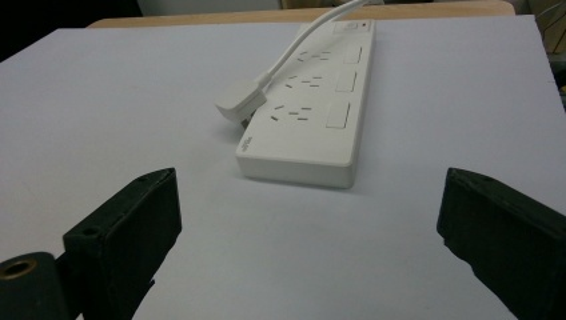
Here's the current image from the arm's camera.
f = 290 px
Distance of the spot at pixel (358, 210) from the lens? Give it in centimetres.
19.2

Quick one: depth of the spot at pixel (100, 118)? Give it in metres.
0.332

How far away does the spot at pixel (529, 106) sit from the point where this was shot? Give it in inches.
8.9

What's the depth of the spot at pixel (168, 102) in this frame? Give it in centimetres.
32.7

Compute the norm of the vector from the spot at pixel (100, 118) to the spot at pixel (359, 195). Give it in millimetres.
303

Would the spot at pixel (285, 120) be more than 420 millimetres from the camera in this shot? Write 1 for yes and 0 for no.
0

